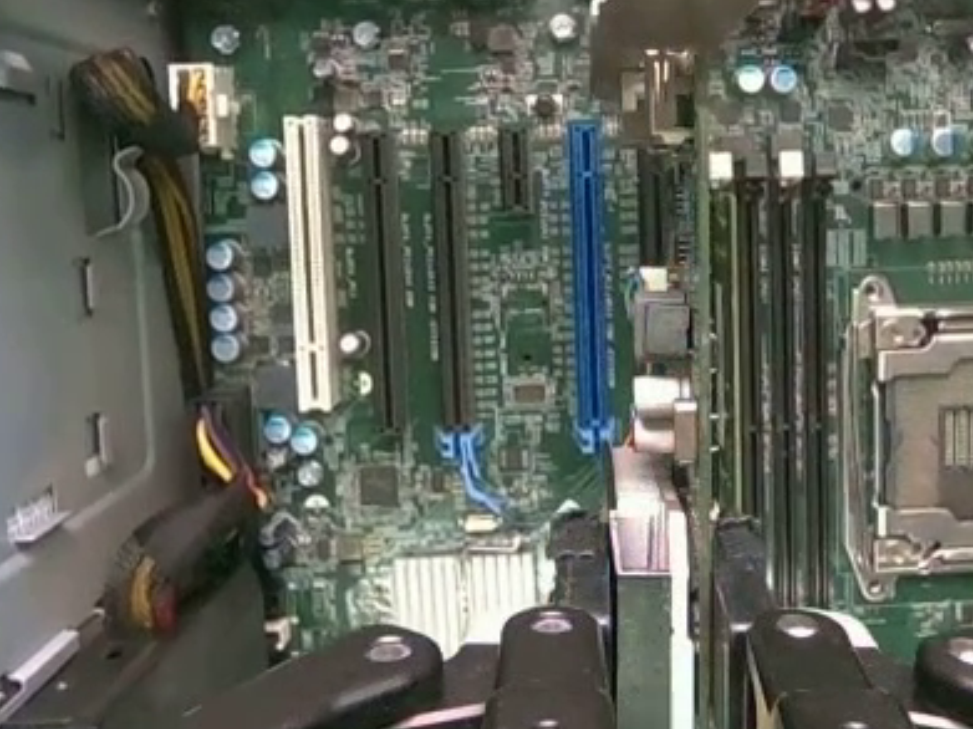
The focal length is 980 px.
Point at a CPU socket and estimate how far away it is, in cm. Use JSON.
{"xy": [961, 391], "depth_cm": 30.1}
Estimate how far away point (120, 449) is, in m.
0.251
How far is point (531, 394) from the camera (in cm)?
29.8
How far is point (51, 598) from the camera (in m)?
0.213
